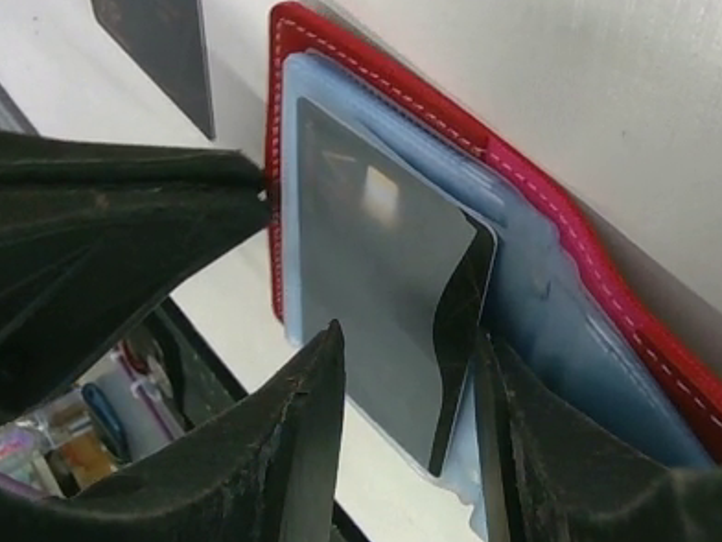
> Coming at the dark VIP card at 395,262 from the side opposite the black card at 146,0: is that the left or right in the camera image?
right
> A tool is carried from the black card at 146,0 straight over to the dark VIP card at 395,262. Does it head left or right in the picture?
right
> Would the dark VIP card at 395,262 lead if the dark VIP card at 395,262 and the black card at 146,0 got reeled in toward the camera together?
yes
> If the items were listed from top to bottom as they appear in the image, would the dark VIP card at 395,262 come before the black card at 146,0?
no
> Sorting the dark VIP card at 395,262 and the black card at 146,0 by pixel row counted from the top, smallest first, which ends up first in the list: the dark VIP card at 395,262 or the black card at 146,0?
the black card
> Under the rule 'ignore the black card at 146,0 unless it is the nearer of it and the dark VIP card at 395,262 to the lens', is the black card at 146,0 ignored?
yes
